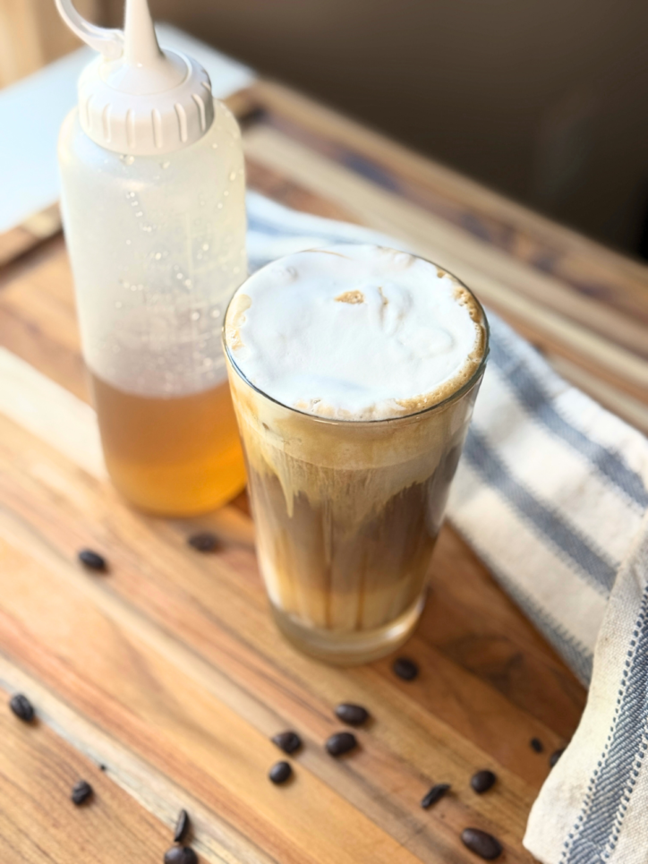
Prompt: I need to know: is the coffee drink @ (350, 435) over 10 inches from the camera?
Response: yes

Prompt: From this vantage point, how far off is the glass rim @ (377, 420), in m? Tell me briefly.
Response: Looking through the camera, the glass rim @ (377, 420) is about 0.452 meters away.

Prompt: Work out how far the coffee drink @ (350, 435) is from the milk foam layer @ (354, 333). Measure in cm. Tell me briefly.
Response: Going straight from the coffee drink @ (350, 435) to the milk foam layer @ (354, 333) covers 3.8 centimeters.

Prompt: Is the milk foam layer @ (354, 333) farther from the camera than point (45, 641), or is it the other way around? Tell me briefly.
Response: Looking at the milk foam layer @ (354, 333) and point (45, 641), the one further back is point (45, 641).

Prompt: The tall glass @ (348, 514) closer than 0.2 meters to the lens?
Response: no

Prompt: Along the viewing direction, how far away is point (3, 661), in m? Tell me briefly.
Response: From the viewpoint of this photo, point (3, 661) is 0.546 meters away.

